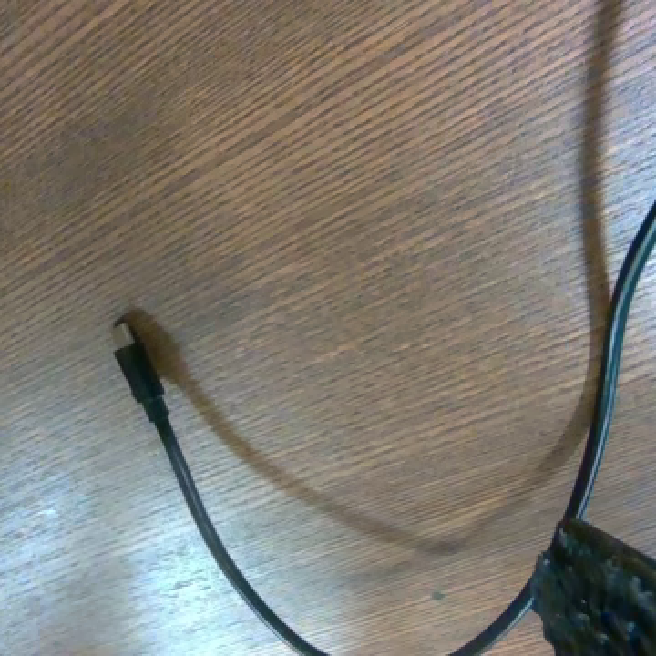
Give the distance from the end effector fingertips to the charger near (179, 463). [centimeters]
9.4
